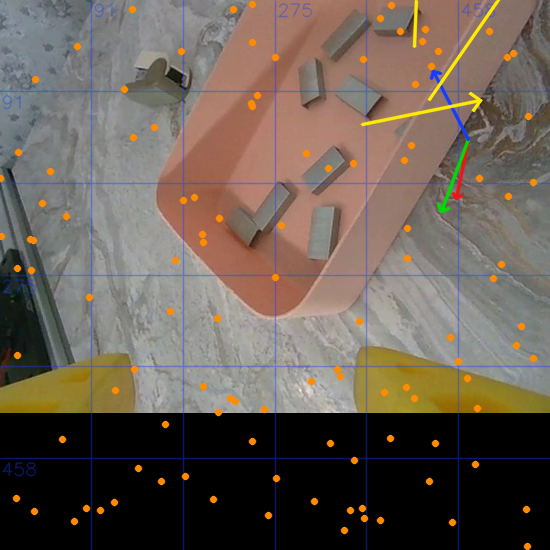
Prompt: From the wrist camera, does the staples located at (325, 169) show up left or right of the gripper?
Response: right

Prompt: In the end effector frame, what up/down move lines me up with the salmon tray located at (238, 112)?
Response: up 0.9 cm

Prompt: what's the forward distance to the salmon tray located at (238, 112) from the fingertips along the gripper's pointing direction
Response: 19.1 cm

